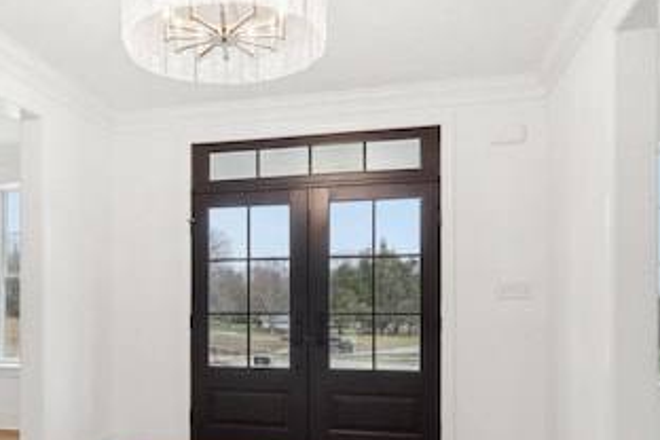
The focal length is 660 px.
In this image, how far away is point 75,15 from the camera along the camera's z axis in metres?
3.69

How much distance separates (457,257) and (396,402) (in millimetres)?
1199

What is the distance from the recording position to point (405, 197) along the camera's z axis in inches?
210

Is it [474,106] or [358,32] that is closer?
[358,32]

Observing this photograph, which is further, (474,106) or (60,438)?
(474,106)

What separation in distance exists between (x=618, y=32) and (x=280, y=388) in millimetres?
3282

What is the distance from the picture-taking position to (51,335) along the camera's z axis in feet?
14.4

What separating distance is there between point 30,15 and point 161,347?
2.79 m

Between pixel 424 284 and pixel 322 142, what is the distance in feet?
4.50

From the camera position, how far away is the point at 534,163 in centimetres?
517

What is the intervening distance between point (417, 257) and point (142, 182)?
92.8 inches

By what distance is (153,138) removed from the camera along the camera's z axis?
5.58m

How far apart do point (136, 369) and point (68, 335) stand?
87 centimetres

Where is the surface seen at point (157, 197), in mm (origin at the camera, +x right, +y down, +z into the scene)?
(-1474, -185, 5528)

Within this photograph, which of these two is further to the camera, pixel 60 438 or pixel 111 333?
pixel 111 333

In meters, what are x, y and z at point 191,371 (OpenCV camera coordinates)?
(-1.16, 1.27, 5.32)

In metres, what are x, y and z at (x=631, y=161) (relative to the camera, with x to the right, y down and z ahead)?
(1.40, -0.25, 3.51)

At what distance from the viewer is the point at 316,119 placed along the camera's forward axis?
541 centimetres

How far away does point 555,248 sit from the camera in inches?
189

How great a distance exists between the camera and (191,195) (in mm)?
5505

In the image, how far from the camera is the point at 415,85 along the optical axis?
524 centimetres
